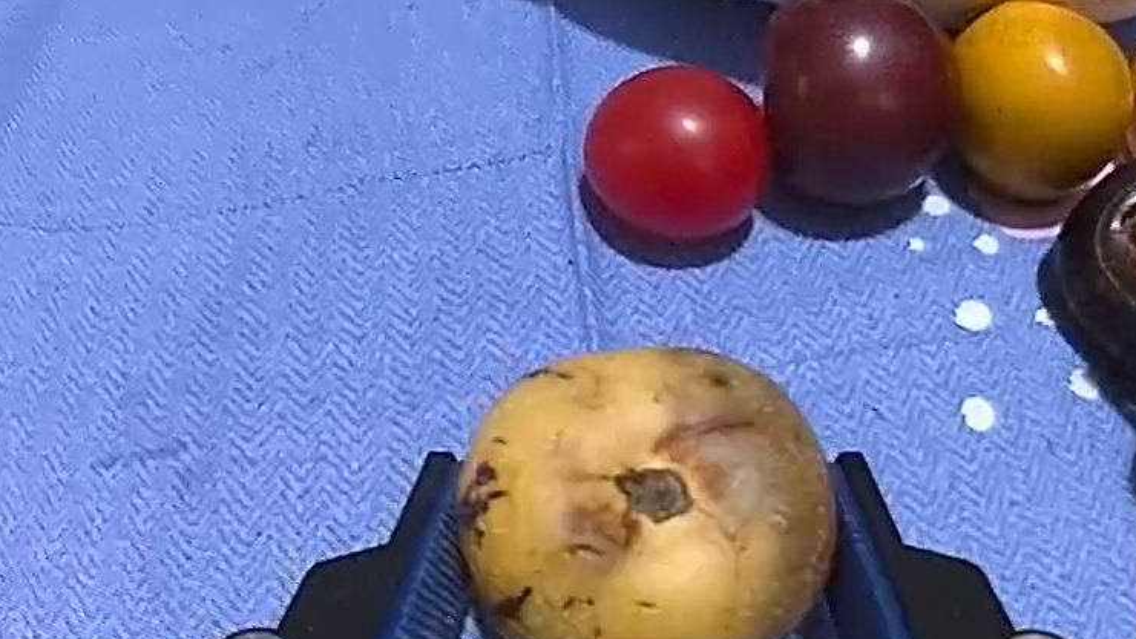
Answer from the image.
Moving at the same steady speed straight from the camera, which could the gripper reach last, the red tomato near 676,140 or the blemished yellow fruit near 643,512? the red tomato
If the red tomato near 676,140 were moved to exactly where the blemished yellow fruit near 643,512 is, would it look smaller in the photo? no
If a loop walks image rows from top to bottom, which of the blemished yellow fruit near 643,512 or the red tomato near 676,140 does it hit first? the red tomato
